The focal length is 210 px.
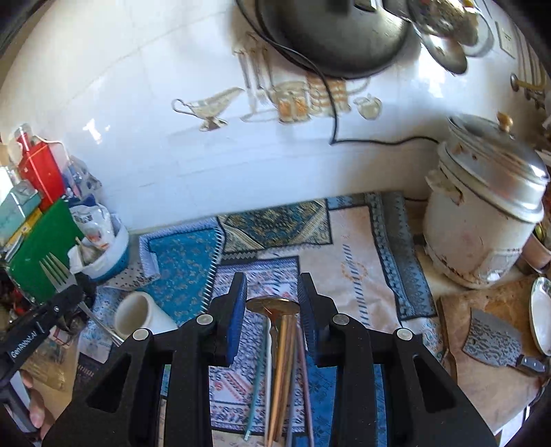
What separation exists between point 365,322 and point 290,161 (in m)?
0.314

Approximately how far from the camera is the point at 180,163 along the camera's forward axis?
0.393 metres

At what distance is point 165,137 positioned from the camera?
353mm

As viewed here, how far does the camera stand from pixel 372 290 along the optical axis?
0.326 m

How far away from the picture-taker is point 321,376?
0.245 m

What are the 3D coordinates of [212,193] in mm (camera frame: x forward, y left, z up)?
(440, 121, 73)

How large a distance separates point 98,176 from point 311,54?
1.776ft

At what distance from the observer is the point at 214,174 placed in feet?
1.345

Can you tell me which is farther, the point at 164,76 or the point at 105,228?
the point at 105,228

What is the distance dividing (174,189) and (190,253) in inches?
6.10

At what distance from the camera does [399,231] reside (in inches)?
14.59

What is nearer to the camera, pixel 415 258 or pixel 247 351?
pixel 247 351

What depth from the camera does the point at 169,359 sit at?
0.065 meters

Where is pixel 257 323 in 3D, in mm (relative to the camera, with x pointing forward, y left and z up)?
(331, 20, -162)

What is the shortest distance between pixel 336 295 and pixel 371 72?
37.0cm

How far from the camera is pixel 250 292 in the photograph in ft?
1.235

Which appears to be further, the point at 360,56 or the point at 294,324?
the point at 294,324

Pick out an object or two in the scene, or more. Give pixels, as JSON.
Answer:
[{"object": "brass spoon", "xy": [272, 306]}, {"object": "fork", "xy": [57, 273]}, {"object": "rice cooker", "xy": [482, 220]}, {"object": "cleaver", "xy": [492, 340]}]
